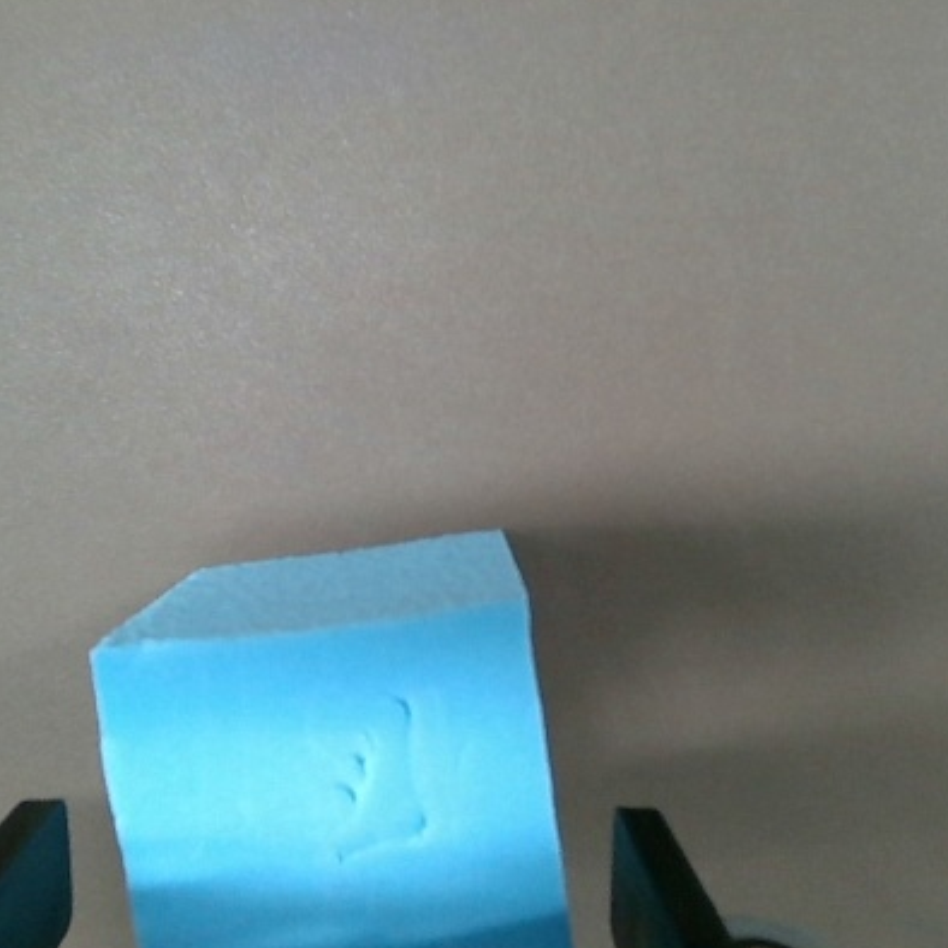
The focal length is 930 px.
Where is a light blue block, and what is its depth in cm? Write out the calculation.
Location: (335, 833)
Endpoints: (116, 833), (550, 774)
Size in the image = sqrt((550 - 116)^2 + (833 - 774)^2) = 438 px
Physical size: about 5.5 cm
Distance = focal length * physical size / size in the image = 930 * 5.5 / 438 = 11.7 cm
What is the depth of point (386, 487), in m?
0.18
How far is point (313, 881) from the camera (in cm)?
11.6
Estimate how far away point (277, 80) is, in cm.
17.4
